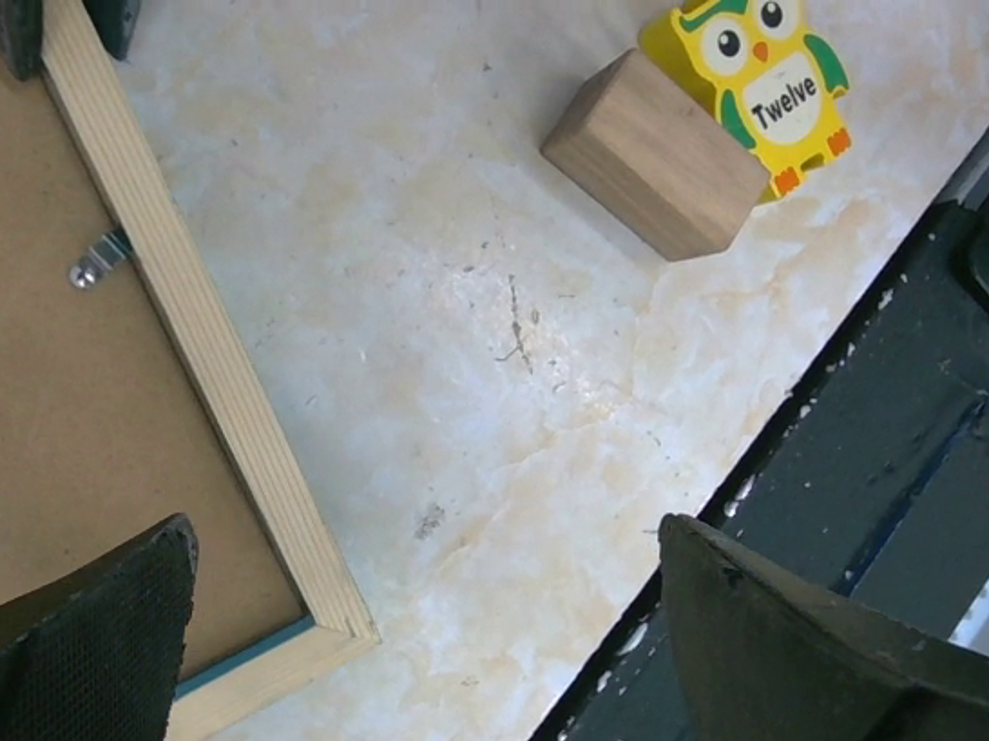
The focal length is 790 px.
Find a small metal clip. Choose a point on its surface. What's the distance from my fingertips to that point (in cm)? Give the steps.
Where the fingertips would meet: at (429, 537), depth ≈ 14.9 cm
Small metal clip: at (109, 252), depth ≈ 21.1 cm
Ahead = object depth - fingertip depth = 21.1 - 14.9 = 6.2 cm
Right of the fingertips ≈ -8.7 cm
Down from the fingertips ≈ -6.9 cm
Straight-line distance = sqrt(ahead^2 + right^2 + down^2) = sqrt(6.2^2 + (-8.7)^2 + (-6.9)^2) = 12.7 cm
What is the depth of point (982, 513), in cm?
30.7
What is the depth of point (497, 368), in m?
0.25
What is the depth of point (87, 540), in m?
0.22
